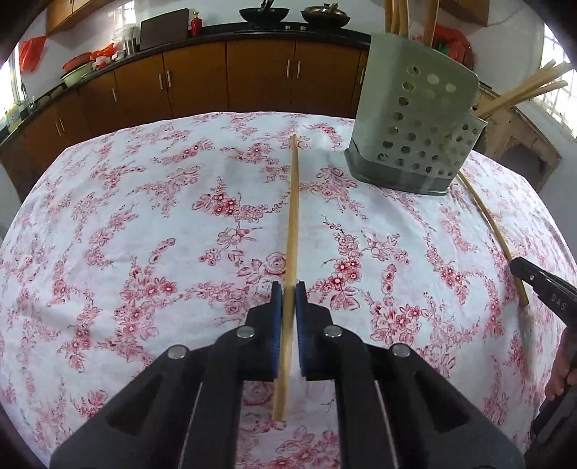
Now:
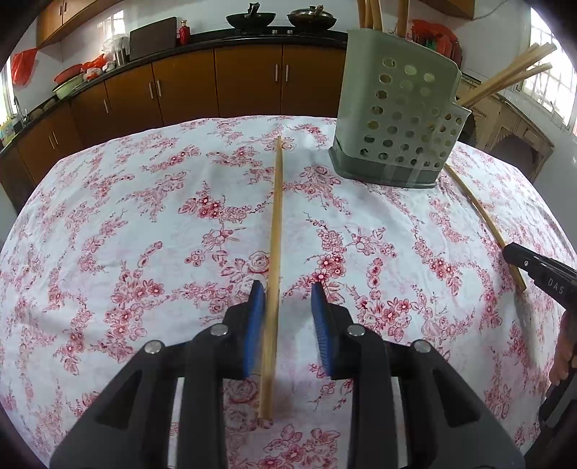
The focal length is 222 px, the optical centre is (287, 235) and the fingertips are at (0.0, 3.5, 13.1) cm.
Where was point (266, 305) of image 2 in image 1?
[283, 307]
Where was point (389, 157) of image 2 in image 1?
[406, 163]
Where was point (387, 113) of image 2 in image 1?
[407, 120]
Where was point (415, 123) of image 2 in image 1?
[434, 132]
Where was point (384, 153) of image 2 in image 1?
[401, 159]
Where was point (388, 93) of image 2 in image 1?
[409, 101]
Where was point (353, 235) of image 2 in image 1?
[369, 240]
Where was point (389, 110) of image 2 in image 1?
[409, 117]
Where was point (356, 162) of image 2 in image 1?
[373, 166]
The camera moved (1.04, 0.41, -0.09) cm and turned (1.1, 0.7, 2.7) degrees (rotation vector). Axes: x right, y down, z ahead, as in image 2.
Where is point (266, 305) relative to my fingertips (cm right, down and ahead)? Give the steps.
In image 1: (283, 307)
Lens distortion: small
Without the rotation = (283, 307) rotated by (-1.1, -0.7, -2.7) degrees = (284, 312)
Parallax in x = 284 - 266 = 18 px
Pixels from centre = 284 - 287 = -3 px
Depth = (focal length * move right - pixels from centre * move ahead) / parallax = (222 * 1.04 - (-3) * (-0.09)) / 18 = (230.88 - 0.27) / 18 = 230.61 / 18 = 12.8 cm
Right of the camera ~ -1.3 cm
Down from the camera ~ 4.2 cm
From the fingertips = (right, down, depth) - fingertips = (-1.3, 4.2, 12.8) - (0.0, 3.5, 13.1) = (-1.3, 0.7, -0.3) cm
Would closing now pinch that exact spot? yes
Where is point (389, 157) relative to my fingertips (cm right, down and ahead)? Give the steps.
In image 1: (406, 163)
Lens distortion: too large to triangulate
Depth by eye ~ 18.6 cm
Right of the camera ~ 9.7 cm
Down from the camera ~ -7.4 cm
From the fingertips = (right, down, depth) - fingertips = (9.7, -7.4, 18.6) - (0.0, 3.5, 13.1) = (9.7, -10.9, 5.5) cm
Would closing now pinch that exact spot? no
